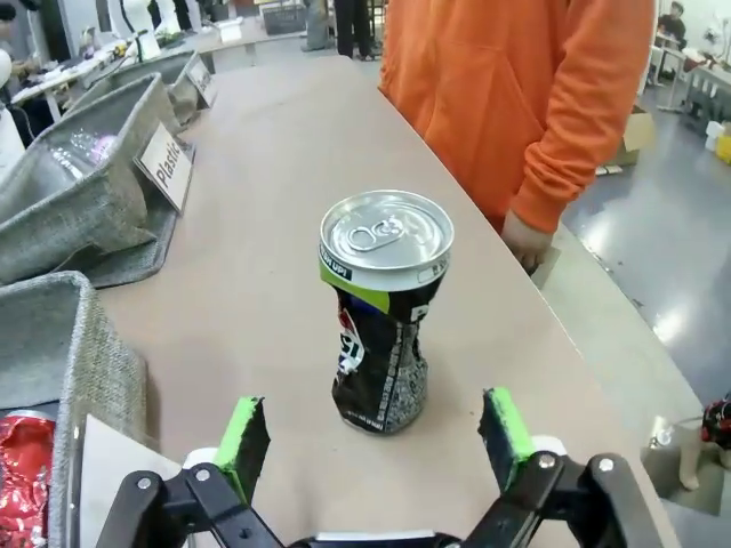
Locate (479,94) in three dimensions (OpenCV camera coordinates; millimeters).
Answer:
(160, -268, 522)

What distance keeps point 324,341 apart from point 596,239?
1939 millimetres

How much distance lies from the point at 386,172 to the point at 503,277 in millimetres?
195

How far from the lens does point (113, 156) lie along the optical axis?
277 millimetres

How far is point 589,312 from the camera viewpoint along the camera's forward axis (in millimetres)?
1392

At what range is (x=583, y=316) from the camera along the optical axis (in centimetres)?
138.2

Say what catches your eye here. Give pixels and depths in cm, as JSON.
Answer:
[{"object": "dark can", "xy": [383, 314], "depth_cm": 16.7}]

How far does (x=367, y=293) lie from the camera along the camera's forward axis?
0.154 meters

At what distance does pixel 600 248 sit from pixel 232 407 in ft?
6.439

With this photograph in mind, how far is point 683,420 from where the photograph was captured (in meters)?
1.025

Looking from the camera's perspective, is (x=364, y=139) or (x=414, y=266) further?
(x=364, y=139)

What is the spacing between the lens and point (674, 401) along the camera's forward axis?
1.084 m

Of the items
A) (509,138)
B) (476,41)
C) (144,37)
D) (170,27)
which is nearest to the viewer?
(476,41)

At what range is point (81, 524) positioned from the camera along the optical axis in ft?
0.392

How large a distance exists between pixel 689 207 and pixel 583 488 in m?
2.913

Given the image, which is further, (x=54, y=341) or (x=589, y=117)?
(x=589, y=117)

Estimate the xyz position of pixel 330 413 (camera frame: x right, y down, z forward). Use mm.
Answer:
(-22, 80, 242)

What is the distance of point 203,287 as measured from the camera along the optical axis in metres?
0.325
